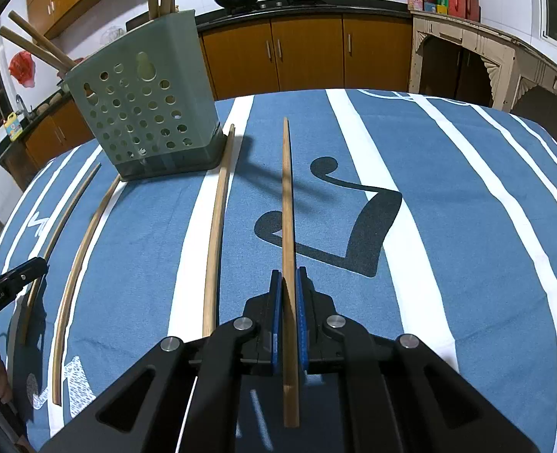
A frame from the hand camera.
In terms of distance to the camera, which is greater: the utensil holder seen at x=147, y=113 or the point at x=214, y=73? That's the point at x=214, y=73.
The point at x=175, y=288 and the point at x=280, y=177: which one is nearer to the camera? The point at x=175, y=288 is nearer.
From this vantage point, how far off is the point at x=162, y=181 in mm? The camera is 212 mm from the point at x=162, y=181.
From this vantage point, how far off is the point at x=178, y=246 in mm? Looks like 159 mm.
